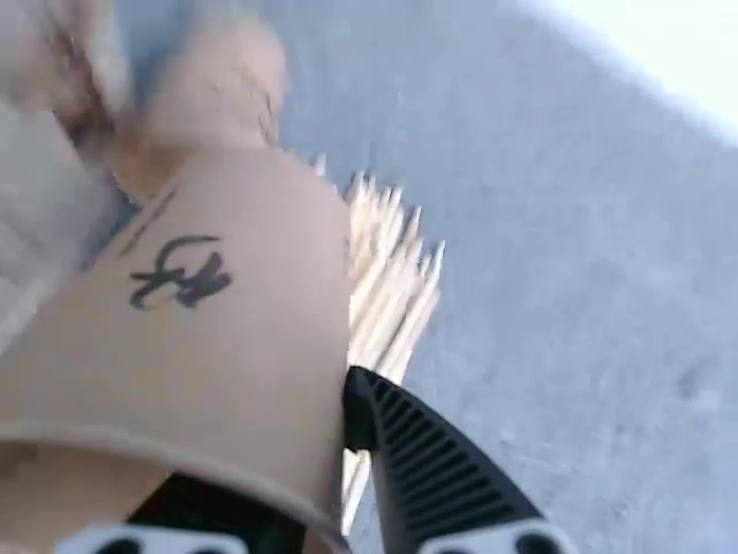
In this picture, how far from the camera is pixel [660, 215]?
I'd say 37.7 cm.

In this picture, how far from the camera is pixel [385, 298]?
I'd say 29.8 cm.

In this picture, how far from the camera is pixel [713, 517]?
I'd say 35.2 cm.

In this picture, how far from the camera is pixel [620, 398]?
I'd say 34.2 cm.

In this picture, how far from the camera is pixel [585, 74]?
I'd say 37.3 cm.

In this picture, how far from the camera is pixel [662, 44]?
I'd say 40.1 cm.

